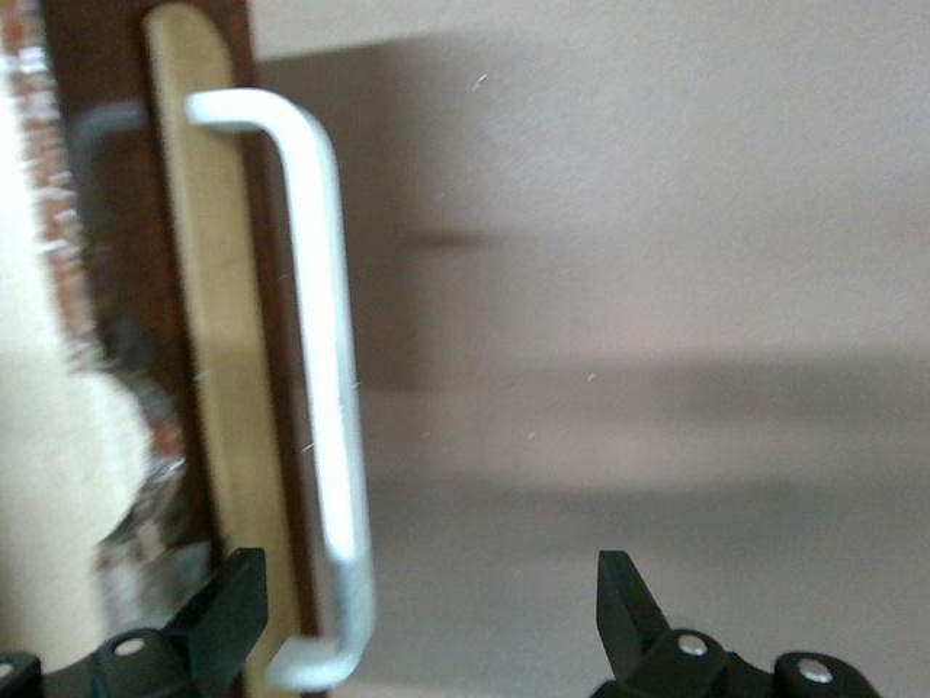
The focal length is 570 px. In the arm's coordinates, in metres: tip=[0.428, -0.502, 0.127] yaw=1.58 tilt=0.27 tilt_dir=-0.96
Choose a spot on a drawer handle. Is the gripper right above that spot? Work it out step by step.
Drawer handle: pixel (329, 391)
Spot straight below the gripper: (507, 411)
Offset right in the picture ≈ -0.023 m
Offset up in the picture ≈ 0.055 m
Picture right, in the arm's axes = (cos(yaw), sin(yaw)) = (cos(1.58), sin(1.58)) = (-0.009, 1.000)
Picture up, in the arm's axes = (-sin(yaw), cos(yaw)) = (-1.000, -0.009)
Move = offset right × picture right + offset up × picture up = -0.023 × (-0.009, 1.000) + 0.055 × (-1.000, -0.009) = (-0.055, -0.023) m
Goal = tip + move = (0.428, -0.502) + (-0.055, -0.023) = (0.373, -0.525) m
Distance to move = √((-0.055)² + (-0.023)²) = 0.060 m
Lined up (within 0.02 m)? 0.060 ≥ 0.02, so no
